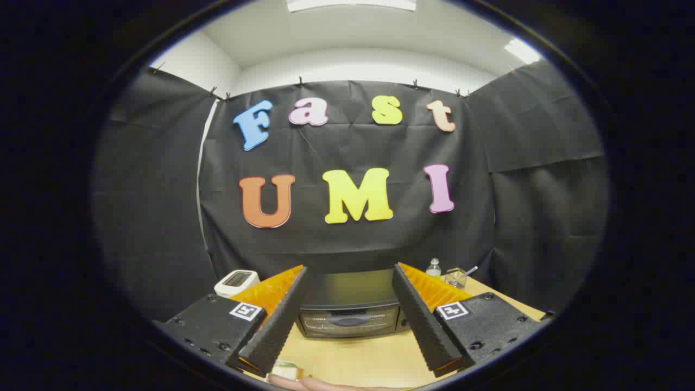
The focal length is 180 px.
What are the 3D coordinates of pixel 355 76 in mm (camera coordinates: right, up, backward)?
(23, 1084, -1035)

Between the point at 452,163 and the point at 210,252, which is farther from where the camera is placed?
the point at 452,163

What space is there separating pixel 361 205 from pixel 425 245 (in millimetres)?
443

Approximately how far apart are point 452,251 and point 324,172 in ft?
2.962

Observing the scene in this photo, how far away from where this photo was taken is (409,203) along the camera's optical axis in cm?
90.0

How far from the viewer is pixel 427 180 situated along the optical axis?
92.7 centimetres

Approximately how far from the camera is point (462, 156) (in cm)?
97.6

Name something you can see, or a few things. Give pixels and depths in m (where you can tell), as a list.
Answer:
- small clear bottle [434,267]
- white toaster [236,281]: 0.459 m
- glass container [455,277]
- dark toaster oven [349,309]: 0.334 m
- wooden table [370,358]

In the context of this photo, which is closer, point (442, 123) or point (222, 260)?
point (222, 260)

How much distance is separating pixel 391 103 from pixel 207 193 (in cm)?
131.5

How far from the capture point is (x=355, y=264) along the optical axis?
2.691ft

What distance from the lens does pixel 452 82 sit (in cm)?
112.2

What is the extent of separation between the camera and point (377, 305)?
0.347 metres

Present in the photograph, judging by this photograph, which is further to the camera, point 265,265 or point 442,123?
point 442,123

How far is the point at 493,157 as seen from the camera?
911 millimetres

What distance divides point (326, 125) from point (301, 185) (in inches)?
16.89

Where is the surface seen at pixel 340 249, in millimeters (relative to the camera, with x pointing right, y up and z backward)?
(-60, -291, -827)

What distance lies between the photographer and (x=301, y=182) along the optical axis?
867mm
